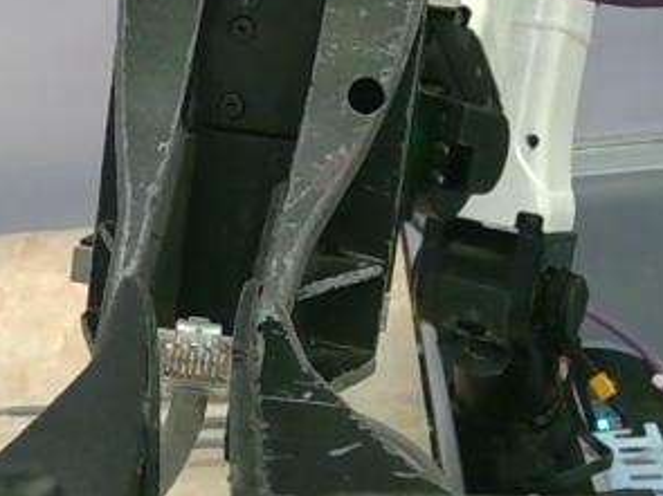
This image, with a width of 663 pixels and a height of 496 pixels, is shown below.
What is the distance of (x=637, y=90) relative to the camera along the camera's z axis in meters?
0.852

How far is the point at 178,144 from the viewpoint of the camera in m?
0.191

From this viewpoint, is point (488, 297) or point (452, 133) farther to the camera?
point (488, 297)

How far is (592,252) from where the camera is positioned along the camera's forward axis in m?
0.757

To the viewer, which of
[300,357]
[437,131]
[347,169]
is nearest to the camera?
[300,357]

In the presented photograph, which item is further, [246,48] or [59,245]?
[59,245]

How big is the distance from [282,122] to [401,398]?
0.469m

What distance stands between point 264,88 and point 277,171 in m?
0.018

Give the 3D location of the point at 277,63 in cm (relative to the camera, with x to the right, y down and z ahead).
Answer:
(-1.2, -4.0, 20.8)

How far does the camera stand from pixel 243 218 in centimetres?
20.9

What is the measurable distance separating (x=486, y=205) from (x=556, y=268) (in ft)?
0.173

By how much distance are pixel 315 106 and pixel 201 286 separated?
0.047 metres

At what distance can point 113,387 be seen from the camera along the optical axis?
0.324 ft

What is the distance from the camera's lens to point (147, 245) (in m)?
0.174

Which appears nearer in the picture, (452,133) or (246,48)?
(246,48)

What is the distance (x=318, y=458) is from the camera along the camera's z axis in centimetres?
8.3

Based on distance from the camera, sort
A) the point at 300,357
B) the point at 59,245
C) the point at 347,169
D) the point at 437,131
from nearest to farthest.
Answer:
the point at 300,357
the point at 347,169
the point at 437,131
the point at 59,245

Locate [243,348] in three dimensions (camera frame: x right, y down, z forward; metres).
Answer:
(-0.011, 0.012, 0.114)

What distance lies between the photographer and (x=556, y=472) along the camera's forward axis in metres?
0.575

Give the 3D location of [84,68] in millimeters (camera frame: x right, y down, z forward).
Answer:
(-217, -157, 823)

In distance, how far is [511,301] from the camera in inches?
20.40

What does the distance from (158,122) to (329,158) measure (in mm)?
35

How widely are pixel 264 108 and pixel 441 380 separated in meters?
0.478
